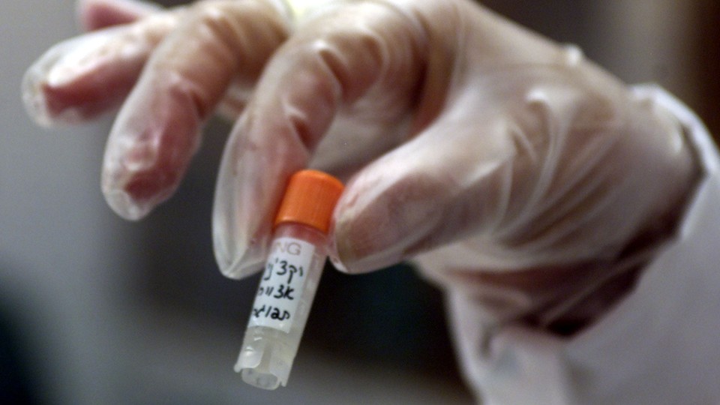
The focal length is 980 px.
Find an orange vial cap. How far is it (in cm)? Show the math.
Position in the image: (310, 199)
Edge pixels: (275, 226), (336, 178)
Apparent size = √((336 - 275)² + (226 - 178)²) = 78 px
Physical size ≈ 1.6 cm
Distance = focal length · physical size / apparent size = 980 · 1.6 / 78 = 20.1 cm
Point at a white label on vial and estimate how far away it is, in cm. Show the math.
Position in the image: (282, 283)
Edge pixels: (268, 325), (297, 239)
Apparent size = √((297 - 268)² + (325 - 239)²) = 91 px
Physical size ≈ 1.9 cm
Distance = focal length · physical size / apparent size = 980 · 1.9 / 91 = 20.5 cm
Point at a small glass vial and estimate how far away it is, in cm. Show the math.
Position in the image: (289, 280)
Edge pixels: (259, 386), (319, 172)
Apparent size = √((319 - 259)² + (386 - 172)²) = 222 px
Physical size ≈ 4.6 cm
Distance = focal length · physical size / apparent size = 980 · 4.6 / 222 = 20.3 cm
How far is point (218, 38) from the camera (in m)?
0.26
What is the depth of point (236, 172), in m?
0.23
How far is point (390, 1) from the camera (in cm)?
26.5
